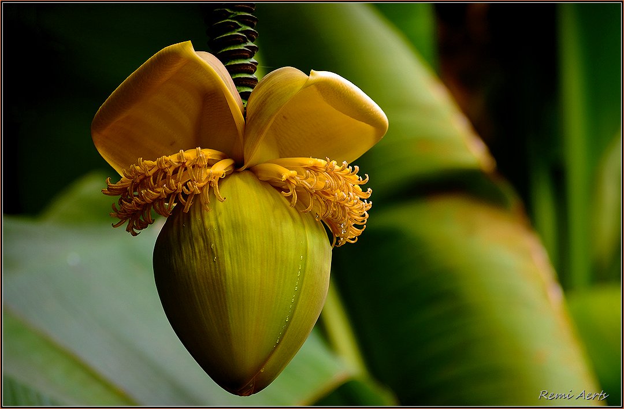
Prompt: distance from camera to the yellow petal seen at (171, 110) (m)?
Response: 0.615 m

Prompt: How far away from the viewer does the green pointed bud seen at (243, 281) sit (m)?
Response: 0.576 m

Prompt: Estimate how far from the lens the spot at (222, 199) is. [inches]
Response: 23.2 in

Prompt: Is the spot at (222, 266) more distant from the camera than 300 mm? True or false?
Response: true

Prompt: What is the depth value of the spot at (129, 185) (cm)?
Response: 60.7 cm

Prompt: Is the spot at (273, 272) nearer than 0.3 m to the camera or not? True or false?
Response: false

